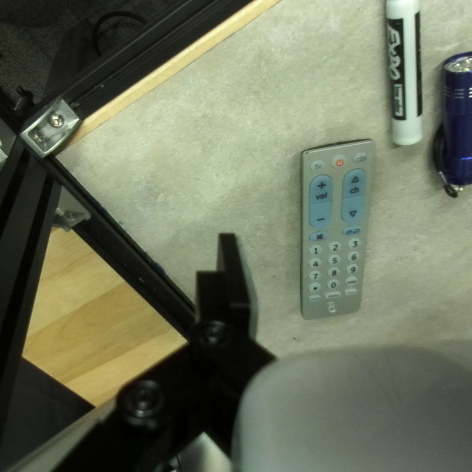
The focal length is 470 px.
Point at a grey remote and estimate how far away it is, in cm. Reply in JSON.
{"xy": [336, 229], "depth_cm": 33.6}
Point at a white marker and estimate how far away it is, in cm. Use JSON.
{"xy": [404, 74], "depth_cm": 27.8}
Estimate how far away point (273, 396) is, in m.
0.074
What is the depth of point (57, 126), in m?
0.287
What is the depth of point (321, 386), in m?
0.075
